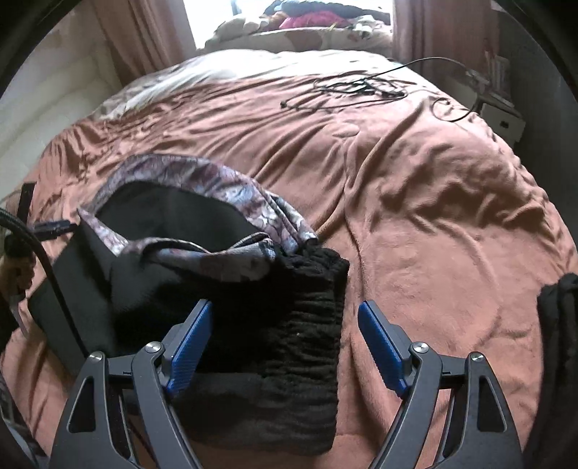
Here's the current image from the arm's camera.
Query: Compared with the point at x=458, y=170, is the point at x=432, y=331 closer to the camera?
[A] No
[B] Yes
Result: B
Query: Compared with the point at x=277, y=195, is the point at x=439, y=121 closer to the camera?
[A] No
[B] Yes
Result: A
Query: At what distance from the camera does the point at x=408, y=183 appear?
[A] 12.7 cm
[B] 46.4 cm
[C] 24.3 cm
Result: C
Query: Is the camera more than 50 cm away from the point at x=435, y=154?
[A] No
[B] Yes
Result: A
